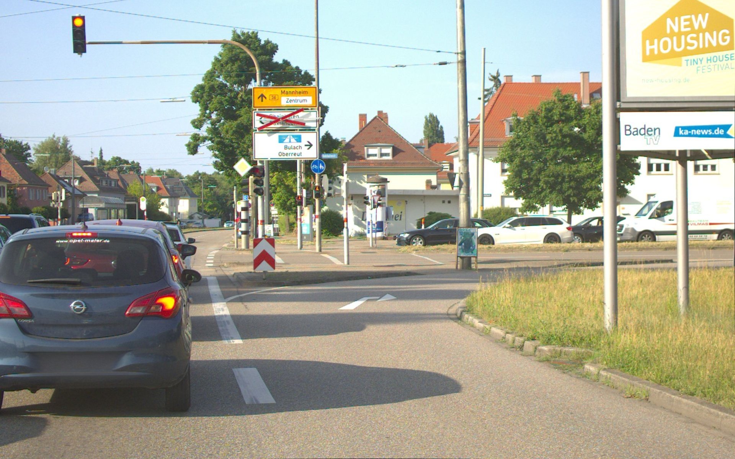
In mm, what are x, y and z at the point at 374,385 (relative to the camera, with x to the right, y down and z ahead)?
(90, 1499, 12285)

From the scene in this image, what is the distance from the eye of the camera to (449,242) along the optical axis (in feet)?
181

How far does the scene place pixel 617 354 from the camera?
13398 mm

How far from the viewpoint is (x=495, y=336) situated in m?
17.8

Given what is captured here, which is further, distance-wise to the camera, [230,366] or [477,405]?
[230,366]

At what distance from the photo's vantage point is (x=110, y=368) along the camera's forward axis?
9849mm

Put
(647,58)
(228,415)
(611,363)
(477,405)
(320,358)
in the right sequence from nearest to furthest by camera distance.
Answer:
(228,415), (477,405), (611,363), (320,358), (647,58)

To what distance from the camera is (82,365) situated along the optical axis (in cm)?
980

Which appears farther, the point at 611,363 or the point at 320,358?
the point at 320,358

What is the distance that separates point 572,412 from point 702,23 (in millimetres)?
6595

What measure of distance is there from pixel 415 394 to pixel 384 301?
43.6 ft

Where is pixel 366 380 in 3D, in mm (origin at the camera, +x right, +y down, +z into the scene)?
(19, 1508, 12754)

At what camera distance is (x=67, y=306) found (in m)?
9.79

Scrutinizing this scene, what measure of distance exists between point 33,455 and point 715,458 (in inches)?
180

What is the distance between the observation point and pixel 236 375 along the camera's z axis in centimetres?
1303

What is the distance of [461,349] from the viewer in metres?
16.0

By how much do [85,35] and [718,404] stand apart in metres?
31.7

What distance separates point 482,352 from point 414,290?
13.3 meters

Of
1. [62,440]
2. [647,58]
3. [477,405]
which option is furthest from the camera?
[647,58]

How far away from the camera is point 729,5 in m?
15.7

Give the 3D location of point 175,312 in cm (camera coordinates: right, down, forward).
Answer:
(-144, 66, 998)

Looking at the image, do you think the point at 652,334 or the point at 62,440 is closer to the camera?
the point at 62,440

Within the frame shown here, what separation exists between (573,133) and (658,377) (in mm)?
68287
